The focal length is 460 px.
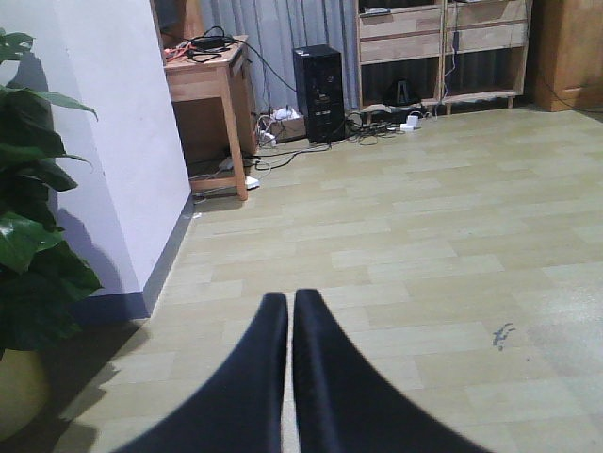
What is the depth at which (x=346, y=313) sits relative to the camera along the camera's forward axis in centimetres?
157.0

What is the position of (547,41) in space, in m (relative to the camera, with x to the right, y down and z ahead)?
(1.775, -1.138, 3.262)

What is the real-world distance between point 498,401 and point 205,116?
8.135ft

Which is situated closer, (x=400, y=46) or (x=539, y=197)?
(x=539, y=197)

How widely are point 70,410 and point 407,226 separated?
1.442 meters

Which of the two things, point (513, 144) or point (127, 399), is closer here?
point (127, 399)

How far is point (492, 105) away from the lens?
3.649 meters

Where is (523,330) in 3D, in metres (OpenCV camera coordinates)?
(0.694, 0.374, 1.410)

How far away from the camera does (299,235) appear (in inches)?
83.06

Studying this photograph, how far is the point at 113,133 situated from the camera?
154.0 centimetres

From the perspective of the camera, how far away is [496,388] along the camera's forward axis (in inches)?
48.45

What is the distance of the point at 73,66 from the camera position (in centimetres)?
132.3

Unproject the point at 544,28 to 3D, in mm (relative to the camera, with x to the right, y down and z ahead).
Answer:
(1758, -1236, 3278)

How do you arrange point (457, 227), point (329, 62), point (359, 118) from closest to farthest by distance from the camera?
point (457, 227), point (329, 62), point (359, 118)

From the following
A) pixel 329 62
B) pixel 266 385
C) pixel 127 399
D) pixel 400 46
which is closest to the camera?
pixel 266 385

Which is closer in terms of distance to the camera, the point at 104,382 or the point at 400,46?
the point at 104,382

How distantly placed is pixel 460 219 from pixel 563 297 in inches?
24.02

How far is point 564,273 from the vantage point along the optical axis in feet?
5.374

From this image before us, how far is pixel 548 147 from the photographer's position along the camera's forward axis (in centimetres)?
272.8

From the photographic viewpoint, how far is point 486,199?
7.266 ft

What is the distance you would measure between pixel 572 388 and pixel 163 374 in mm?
1123

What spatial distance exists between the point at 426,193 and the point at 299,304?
2326mm

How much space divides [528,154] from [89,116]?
2.330 metres
